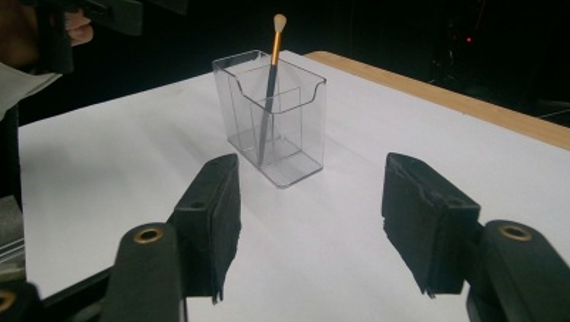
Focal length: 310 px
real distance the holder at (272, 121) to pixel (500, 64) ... 1.760 meters
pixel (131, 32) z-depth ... 0.220 meters
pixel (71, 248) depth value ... 0.268 meters
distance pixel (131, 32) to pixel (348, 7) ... 1.441 meters
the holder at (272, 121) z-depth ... 0.268 meters
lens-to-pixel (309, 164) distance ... 0.323 meters
